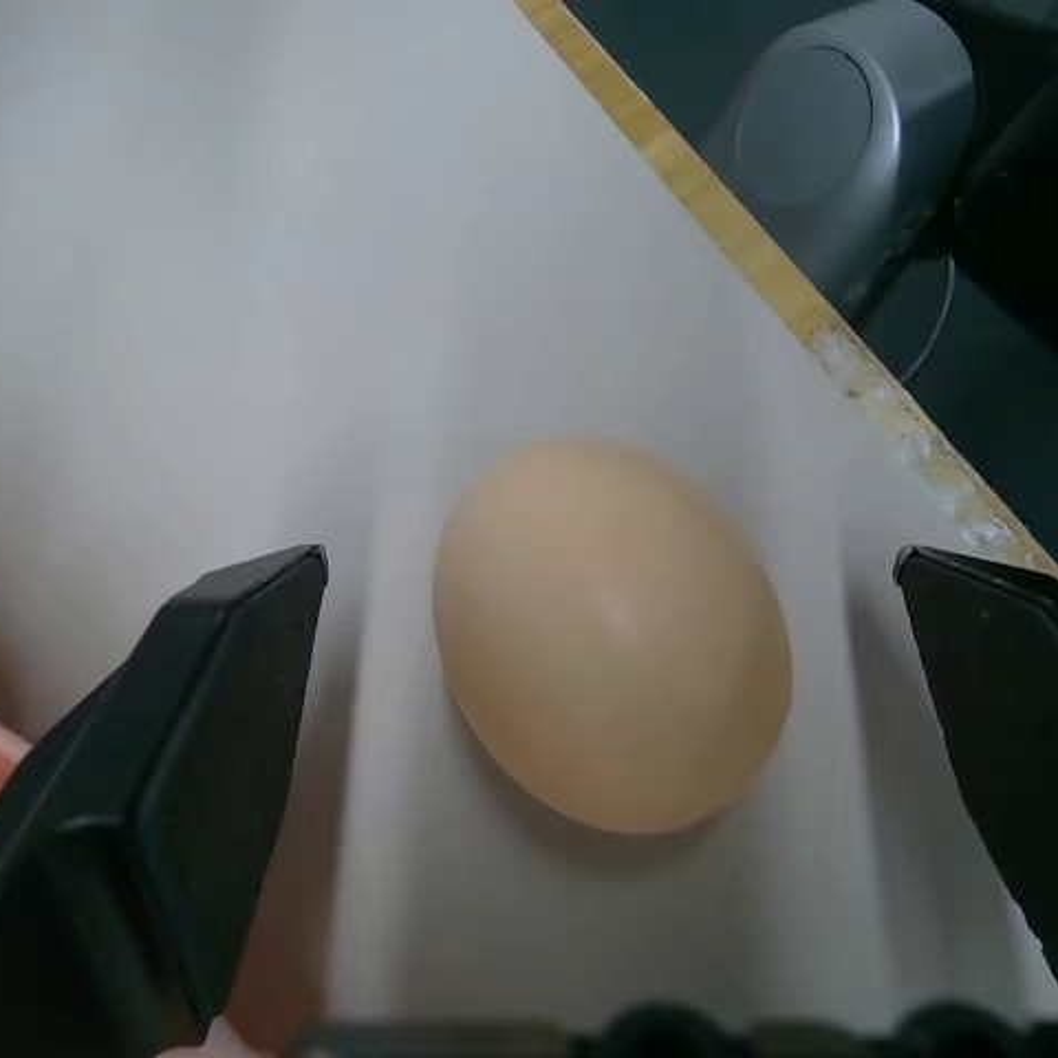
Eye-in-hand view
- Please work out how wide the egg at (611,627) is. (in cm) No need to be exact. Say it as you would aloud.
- four centimetres
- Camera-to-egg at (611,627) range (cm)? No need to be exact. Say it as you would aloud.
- eight centimetres
